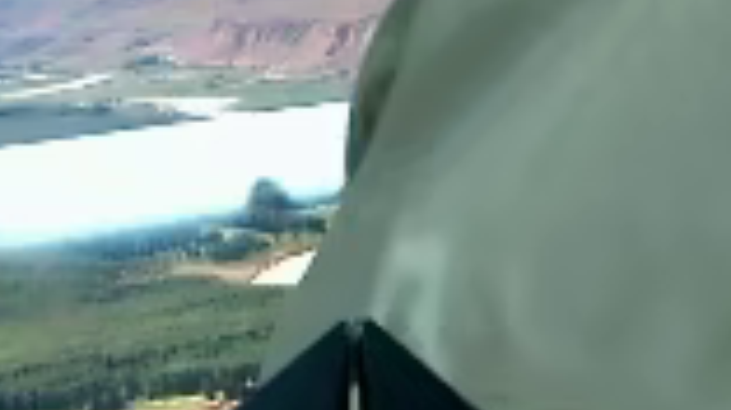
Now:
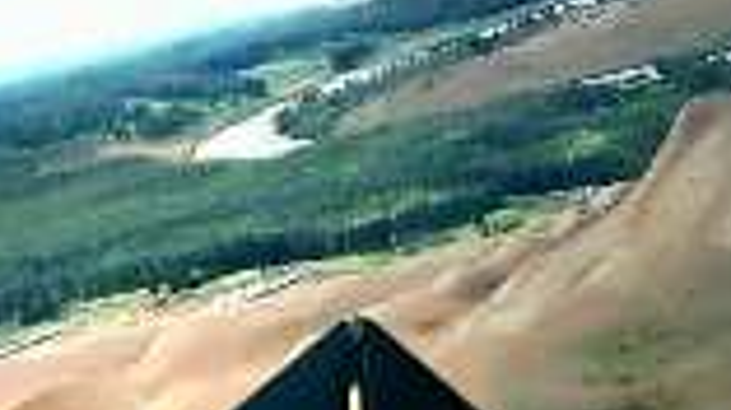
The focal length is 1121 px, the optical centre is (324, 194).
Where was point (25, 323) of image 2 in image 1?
out of view
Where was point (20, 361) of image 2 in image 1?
out of view
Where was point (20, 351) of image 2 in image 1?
out of view
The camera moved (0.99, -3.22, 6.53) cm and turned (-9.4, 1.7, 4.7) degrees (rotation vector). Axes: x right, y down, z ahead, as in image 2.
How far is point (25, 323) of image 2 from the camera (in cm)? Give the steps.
Same point in image 1: out of view, so can't triangulate
Depth by eye ≈ 53.7 cm
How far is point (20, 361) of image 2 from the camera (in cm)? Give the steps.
Same point in image 1: out of view, so can't triangulate
Depth by eye ≈ 53.2 cm
